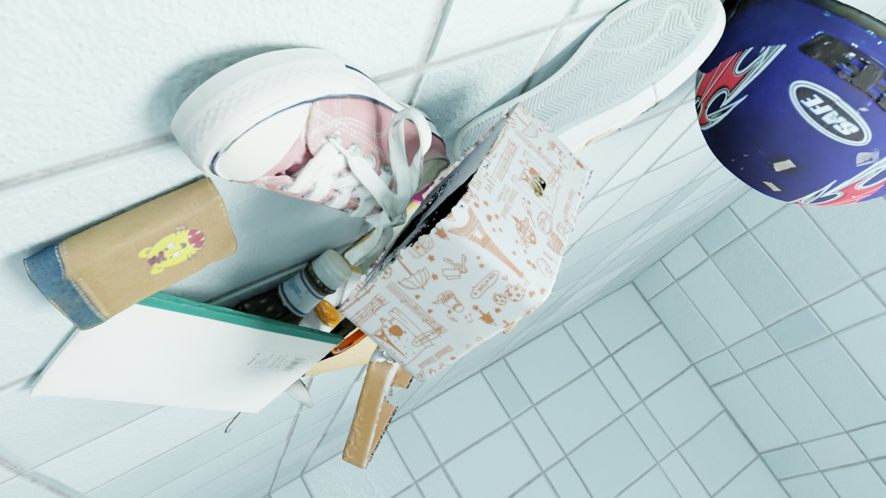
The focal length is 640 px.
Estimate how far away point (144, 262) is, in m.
0.39
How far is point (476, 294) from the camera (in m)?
0.43
